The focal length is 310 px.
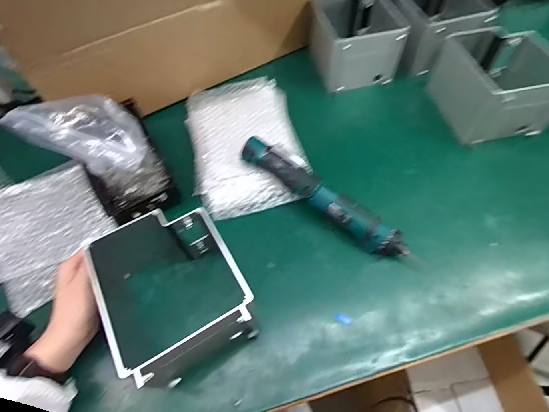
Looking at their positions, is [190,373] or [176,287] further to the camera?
[176,287]

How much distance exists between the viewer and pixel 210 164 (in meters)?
0.482

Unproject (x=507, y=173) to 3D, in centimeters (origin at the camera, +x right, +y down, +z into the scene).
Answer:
(38.3, -5.4, 51.0)

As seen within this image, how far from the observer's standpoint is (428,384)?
81.8 cm

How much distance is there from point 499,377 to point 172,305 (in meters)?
0.811

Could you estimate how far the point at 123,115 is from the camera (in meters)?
0.408

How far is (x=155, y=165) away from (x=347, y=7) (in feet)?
1.593

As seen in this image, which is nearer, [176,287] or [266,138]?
[176,287]

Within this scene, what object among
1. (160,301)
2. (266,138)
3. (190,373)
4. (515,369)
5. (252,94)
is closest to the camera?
(190,373)

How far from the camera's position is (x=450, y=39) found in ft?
1.668

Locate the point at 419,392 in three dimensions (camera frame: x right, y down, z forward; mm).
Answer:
(379, 487, 815)

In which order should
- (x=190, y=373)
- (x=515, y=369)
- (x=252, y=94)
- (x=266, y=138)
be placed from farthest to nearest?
(x=515, y=369) → (x=252, y=94) → (x=266, y=138) → (x=190, y=373)

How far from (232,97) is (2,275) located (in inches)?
16.73

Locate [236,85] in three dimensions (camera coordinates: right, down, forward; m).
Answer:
(-0.068, -0.219, 0.568)

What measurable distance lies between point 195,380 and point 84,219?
10.87 inches

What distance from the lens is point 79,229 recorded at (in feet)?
1.466

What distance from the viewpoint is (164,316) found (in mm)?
405

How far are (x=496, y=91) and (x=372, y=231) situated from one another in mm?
266

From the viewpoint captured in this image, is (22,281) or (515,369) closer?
(22,281)

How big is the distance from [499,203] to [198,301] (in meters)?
0.461

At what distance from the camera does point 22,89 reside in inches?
22.16

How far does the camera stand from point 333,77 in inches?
22.11

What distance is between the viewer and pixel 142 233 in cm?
41.2
